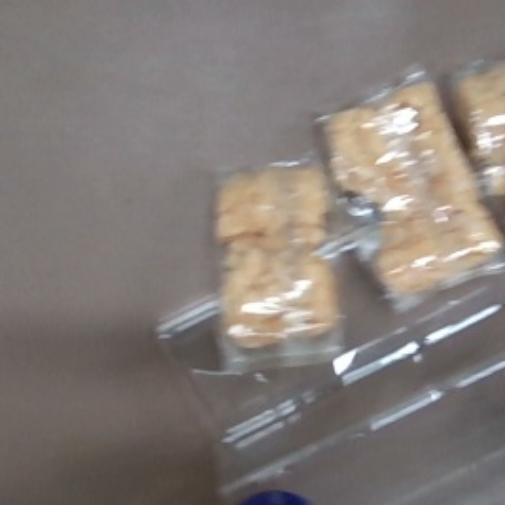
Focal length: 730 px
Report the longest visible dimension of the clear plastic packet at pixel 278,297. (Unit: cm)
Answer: 11.1
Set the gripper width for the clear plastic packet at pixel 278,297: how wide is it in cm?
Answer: 5.8
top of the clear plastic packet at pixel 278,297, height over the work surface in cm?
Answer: 5.9
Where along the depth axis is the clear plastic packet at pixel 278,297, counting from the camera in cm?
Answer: 38.3
